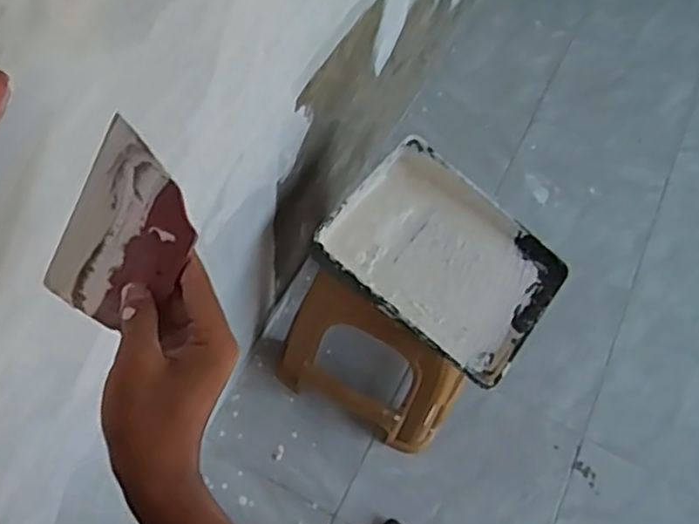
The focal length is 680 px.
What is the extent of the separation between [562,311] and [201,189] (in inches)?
40.35

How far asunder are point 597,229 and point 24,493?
4.491 ft

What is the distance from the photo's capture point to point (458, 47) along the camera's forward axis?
1882 millimetres

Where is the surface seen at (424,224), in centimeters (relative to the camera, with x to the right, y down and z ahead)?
(12.1, -6.1, 111.2)

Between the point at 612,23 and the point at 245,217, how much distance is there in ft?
4.991

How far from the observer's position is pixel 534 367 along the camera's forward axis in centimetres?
147.2

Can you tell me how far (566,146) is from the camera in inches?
69.56

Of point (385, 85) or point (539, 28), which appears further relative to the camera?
point (539, 28)

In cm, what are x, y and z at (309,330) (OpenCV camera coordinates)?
(-7.3, 12.5, 125.2)

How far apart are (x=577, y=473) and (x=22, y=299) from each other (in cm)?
119.1

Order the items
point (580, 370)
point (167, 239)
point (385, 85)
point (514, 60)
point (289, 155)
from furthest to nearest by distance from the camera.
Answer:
point (514, 60) > point (580, 370) > point (385, 85) > point (289, 155) > point (167, 239)

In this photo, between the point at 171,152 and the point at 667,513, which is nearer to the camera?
the point at 171,152

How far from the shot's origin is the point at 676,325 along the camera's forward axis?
1.554 meters

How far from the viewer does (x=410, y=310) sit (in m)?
1.058

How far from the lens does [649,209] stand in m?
1.705

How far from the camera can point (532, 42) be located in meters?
1.920

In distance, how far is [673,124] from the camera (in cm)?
182.0

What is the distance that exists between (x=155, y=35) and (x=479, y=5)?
1627 mm

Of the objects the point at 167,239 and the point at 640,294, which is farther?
the point at 640,294

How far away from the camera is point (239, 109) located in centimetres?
73.0

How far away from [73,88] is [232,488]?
1035 mm

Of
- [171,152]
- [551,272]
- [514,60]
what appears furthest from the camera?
[514,60]

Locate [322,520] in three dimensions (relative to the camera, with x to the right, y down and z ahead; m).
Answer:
(-0.053, 0.496, 1.319)
